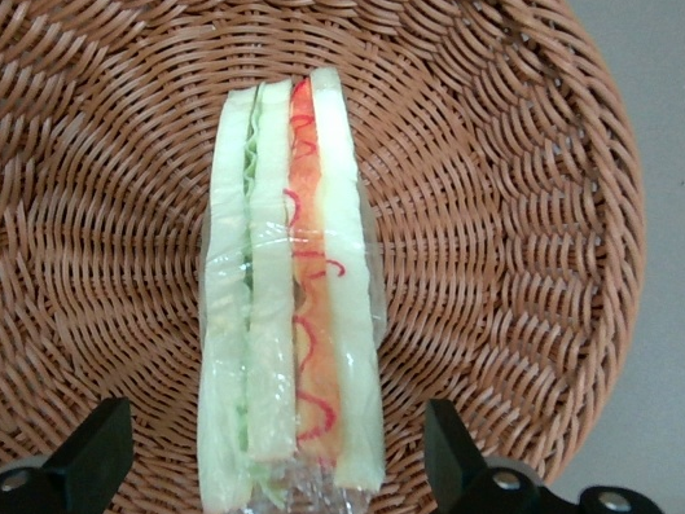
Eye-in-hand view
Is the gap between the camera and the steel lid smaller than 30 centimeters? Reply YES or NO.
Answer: not visible
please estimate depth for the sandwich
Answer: 13.8 centimeters
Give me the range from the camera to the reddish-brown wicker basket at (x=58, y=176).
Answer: 21.8 centimeters
